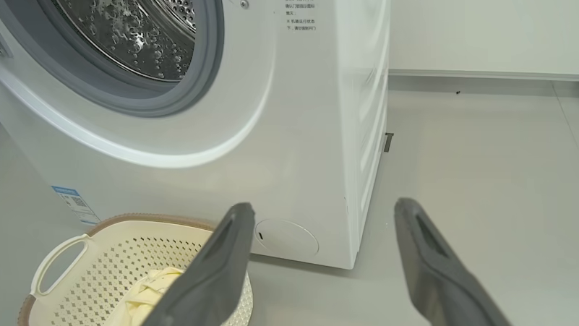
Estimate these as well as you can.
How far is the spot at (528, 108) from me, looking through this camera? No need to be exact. 87 cm
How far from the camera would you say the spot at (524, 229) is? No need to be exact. 60 cm
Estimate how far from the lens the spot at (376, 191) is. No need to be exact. 73 cm
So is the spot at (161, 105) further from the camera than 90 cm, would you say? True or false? false
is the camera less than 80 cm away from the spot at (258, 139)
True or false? true
